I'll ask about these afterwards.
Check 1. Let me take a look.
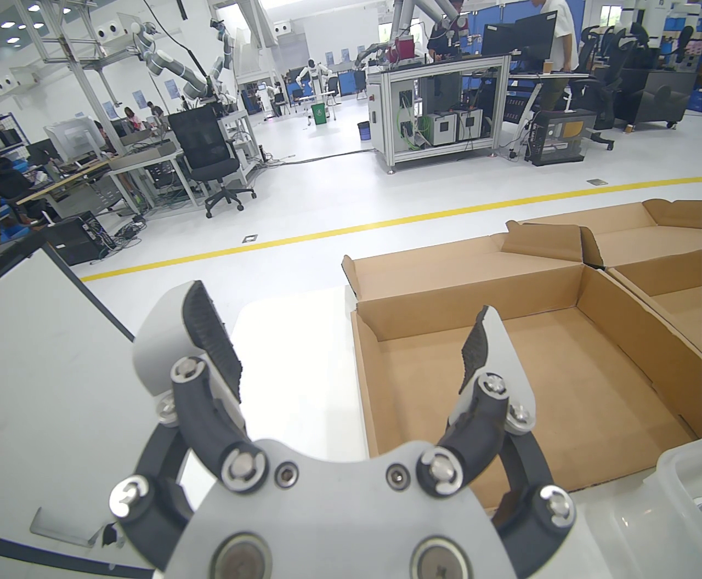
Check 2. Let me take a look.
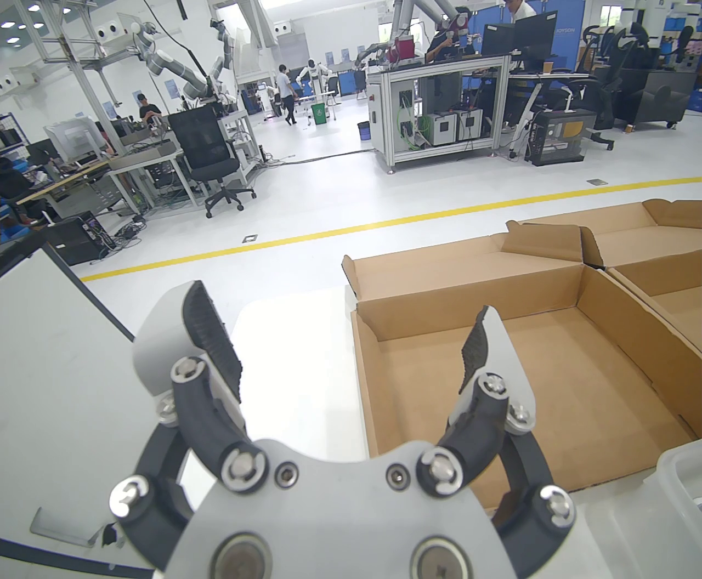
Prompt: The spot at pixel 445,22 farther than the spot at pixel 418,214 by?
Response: 34 centimetres

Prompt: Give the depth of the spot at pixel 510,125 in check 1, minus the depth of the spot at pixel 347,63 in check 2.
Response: -200 centimetres

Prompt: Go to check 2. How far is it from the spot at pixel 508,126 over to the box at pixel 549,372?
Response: 373 centimetres

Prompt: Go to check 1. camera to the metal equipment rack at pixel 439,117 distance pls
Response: 258 centimetres

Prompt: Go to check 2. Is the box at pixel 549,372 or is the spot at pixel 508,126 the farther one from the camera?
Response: The spot at pixel 508,126

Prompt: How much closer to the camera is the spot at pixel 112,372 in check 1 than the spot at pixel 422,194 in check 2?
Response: 184 centimetres

